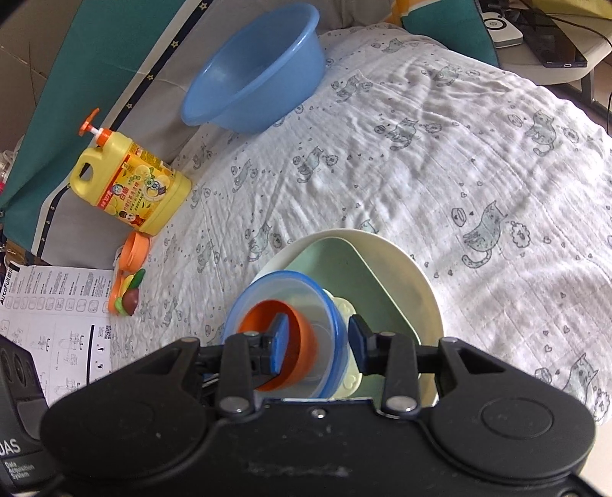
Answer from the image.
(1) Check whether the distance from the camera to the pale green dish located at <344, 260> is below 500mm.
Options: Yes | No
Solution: Yes
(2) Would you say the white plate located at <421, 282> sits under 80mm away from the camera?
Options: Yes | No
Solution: No
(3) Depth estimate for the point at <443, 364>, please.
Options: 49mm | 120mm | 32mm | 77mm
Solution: 77mm
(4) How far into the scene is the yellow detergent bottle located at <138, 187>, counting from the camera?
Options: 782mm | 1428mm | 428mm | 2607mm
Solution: 428mm
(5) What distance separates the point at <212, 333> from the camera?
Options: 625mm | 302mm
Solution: 302mm
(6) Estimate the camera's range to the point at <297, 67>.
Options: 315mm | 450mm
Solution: 315mm
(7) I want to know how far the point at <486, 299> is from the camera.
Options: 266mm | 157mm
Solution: 157mm
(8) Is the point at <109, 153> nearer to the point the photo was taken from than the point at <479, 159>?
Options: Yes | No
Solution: No
